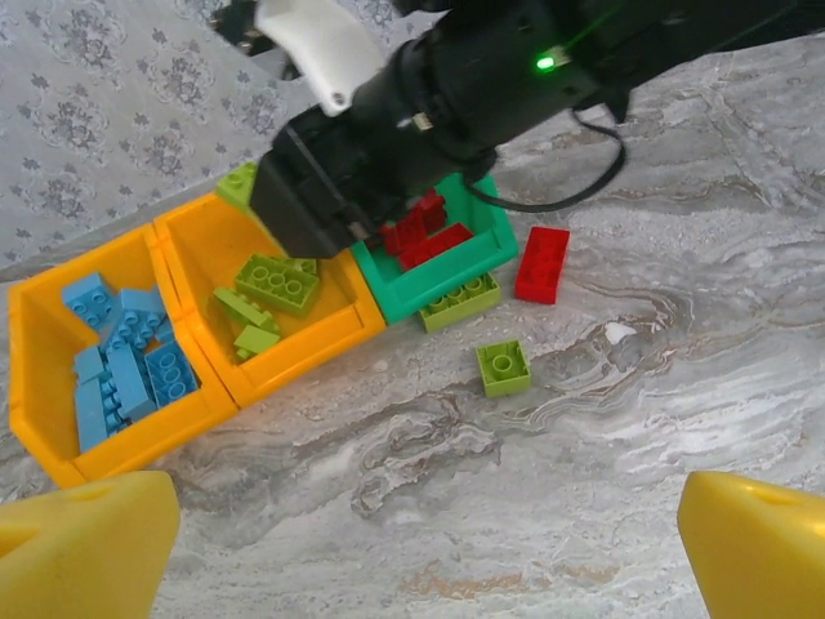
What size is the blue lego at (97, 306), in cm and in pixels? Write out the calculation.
Actual span ≈ 3.9 cm
Opposite edges: (76, 282), (110, 321)
Span in the image = √((110 − 76)² + (321 − 282)²) = 52 px
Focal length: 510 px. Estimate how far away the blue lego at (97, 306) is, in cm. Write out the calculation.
Distance = focal length × actual span ÷ span in the image = 510 × 3.9 ÷ 52 = 38.2 cm
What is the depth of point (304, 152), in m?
0.22
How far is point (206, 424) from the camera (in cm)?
35.0
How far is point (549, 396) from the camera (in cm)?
35.4
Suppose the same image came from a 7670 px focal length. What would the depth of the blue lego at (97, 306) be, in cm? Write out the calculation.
Distance = focal length × actual span ÷ span in the image = 7670 × 3.9 ÷ 52 = 575.2 cm
